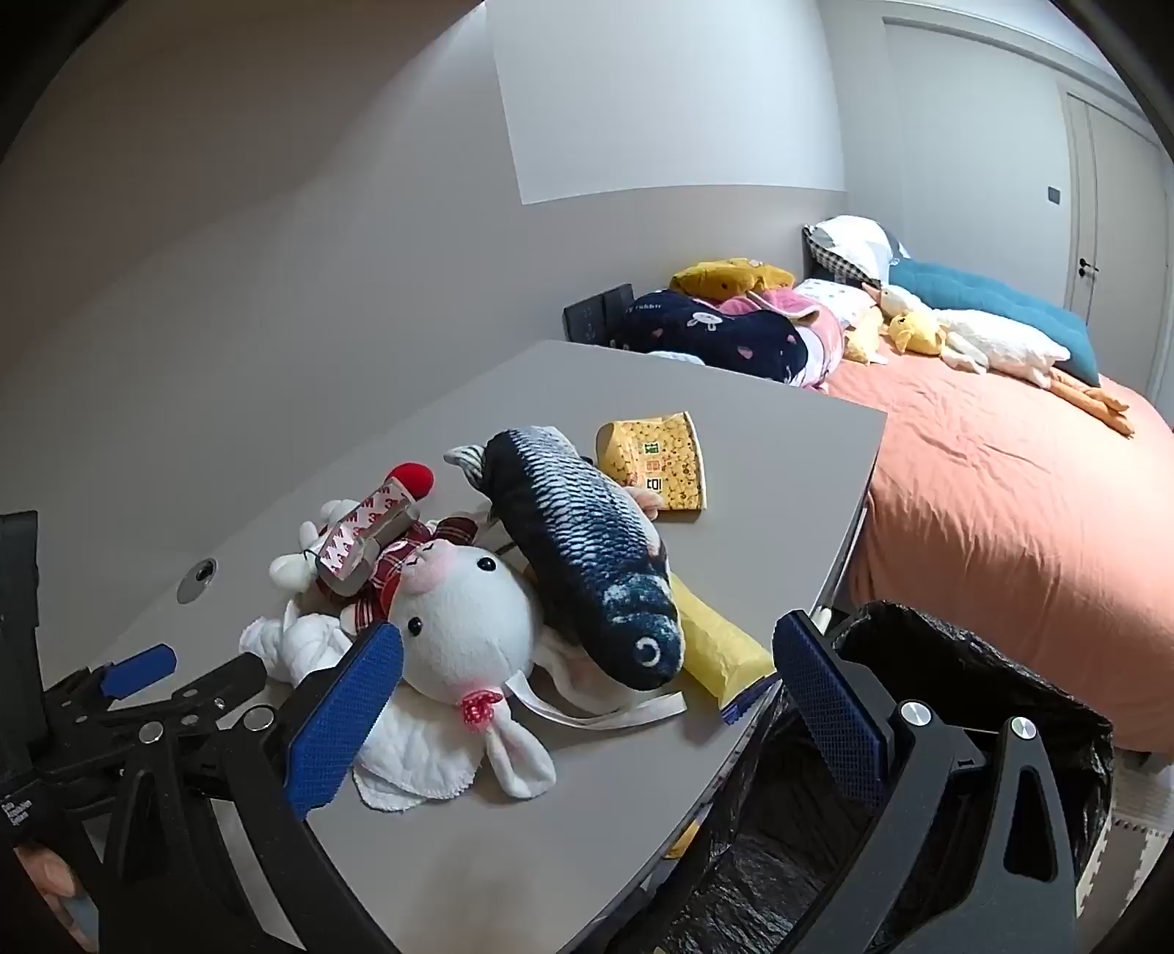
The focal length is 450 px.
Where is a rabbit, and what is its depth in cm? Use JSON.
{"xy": [463, 624], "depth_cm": 18.9}
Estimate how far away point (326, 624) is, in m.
0.230
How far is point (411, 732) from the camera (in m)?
0.197
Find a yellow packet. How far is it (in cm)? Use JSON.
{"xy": [654, 463], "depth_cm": 34.4}
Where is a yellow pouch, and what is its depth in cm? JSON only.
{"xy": [720, 646], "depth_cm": 20.9}
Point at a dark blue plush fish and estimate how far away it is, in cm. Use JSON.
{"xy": [588, 558], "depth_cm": 20.2}
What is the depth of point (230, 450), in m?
0.369
